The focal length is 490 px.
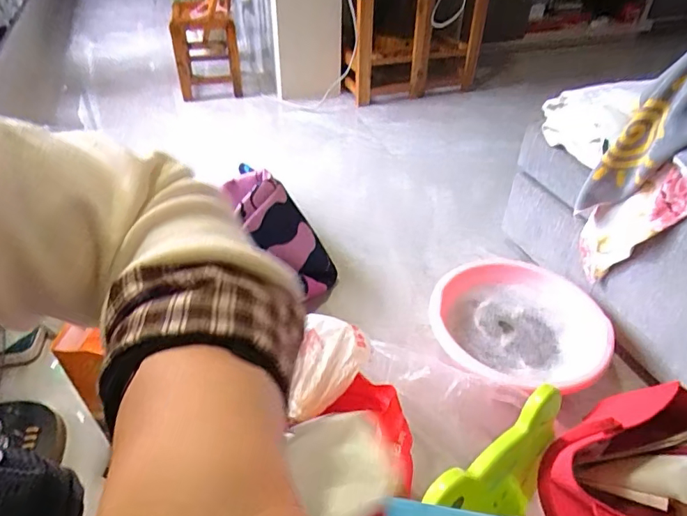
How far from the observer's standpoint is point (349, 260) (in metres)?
1.529

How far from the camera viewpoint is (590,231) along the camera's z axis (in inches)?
48.35

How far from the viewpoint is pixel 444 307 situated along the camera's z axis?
1.234 m

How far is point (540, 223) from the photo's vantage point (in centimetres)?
142.8

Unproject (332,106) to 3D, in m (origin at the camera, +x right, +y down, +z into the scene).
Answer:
(-0.051, -0.722, 2.324)

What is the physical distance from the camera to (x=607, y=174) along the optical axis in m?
1.134

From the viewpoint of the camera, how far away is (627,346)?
118.8 cm

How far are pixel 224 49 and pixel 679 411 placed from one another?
2207 mm

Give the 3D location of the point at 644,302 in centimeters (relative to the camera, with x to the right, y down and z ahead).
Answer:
(70.1, 10.5, 113.7)

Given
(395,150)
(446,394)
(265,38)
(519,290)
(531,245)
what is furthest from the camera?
(265,38)

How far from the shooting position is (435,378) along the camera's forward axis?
95.1 cm

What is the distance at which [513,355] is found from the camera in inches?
43.95

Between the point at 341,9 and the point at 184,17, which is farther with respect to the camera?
the point at 184,17

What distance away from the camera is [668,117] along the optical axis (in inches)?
39.54

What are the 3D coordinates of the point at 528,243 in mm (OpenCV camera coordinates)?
(569, -46, 1500)

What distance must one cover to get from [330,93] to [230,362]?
2496 millimetres

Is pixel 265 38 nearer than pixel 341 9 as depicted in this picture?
No

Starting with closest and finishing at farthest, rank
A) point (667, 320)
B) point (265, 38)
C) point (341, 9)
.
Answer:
point (667, 320) < point (341, 9) < point (265, 38)

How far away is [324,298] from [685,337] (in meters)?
0.873

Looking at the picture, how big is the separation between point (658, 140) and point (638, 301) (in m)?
0.373

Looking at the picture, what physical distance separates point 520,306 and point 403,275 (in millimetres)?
390

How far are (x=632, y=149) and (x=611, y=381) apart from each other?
21.54 inches

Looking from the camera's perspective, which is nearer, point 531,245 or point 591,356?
point 591,356
